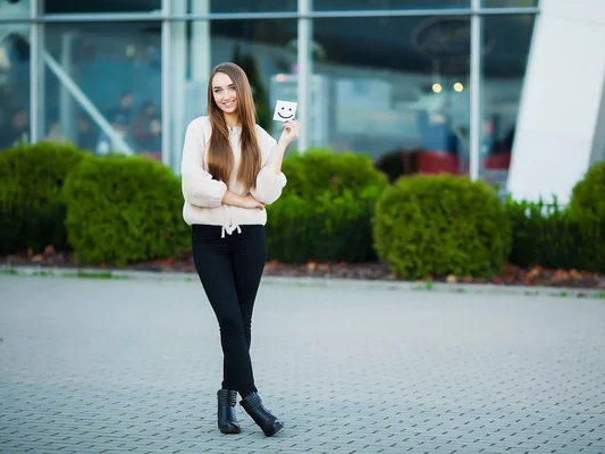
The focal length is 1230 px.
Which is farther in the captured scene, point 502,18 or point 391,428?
point 502,18

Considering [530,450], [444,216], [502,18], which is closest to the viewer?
[530,450]

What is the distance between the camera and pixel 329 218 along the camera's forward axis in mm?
15866

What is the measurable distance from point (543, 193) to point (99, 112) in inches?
301

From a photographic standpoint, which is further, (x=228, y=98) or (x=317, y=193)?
(x=317, y=193)

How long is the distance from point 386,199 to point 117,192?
3.56 m

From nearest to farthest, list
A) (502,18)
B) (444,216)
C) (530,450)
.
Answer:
(530,450) < (444,216) < (502,18)

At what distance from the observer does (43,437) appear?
6.35 metres

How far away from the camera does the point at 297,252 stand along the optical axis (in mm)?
15899

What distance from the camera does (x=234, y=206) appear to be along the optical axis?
21.3ft

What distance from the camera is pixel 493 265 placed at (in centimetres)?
1486

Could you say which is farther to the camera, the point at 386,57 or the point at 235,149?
the point at 386,57

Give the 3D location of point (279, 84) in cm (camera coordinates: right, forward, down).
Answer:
(-37, 1992, -231)

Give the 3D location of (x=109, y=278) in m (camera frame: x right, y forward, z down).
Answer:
(-2.44, 15.50, 0.65)

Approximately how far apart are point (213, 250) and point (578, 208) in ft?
31.7

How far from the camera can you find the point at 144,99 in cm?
2063

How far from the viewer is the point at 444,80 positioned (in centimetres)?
1918

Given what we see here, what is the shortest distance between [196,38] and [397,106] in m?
3.61

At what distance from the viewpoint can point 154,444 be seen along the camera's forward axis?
245 inches

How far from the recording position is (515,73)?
18711 mm

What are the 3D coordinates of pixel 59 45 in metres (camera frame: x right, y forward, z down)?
(-4.15, 20.98, -3.09)

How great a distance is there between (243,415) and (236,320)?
3.06 feet

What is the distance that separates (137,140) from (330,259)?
5937 mm
